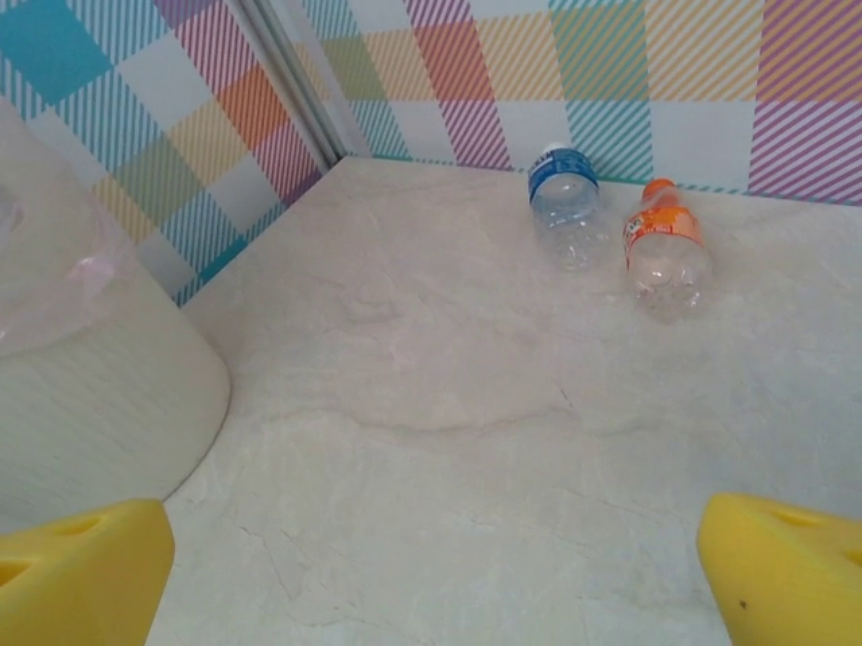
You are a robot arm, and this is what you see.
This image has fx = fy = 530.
Prompt: Someone sharing the camera's viewpoint is told to glance toward the orange-capped bottle at (667, 242). With 12 o'clock straight ahead, should they glance nearer 9 o'clock or 3 o'clock?
Response: 3 o'clock

Prompt: In the camera's view, which way, right or left, should the blue-capped bottle at (563, 202) be pushed to move it away from the gripper?
Response: right

Prompt: From the camera's view, to sweep the orange-capped bottle at (667, 242) away from the gripper, do you sweep to the right?
Response: yes

